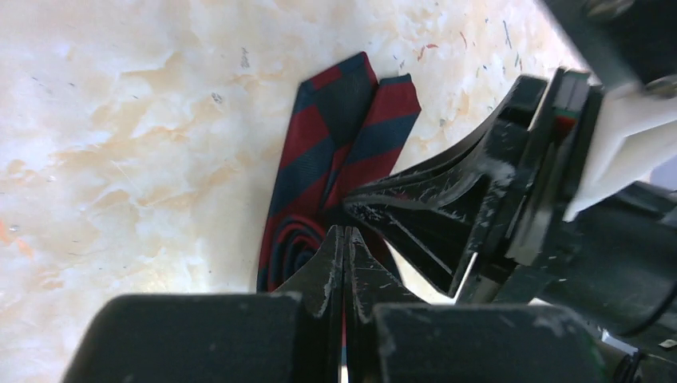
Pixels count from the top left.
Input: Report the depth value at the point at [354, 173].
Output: Along the camera's viewing axis, the point at [354, 173] is 0.226 m out.
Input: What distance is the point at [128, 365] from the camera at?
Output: The distance from the camera to the point at [128, 365] comes out to 0.029 m.
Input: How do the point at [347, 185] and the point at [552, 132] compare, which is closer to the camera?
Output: Depth-wise, of the point at [347, 185] and the point at [552, 132], the nearer is the point at [552, 132].
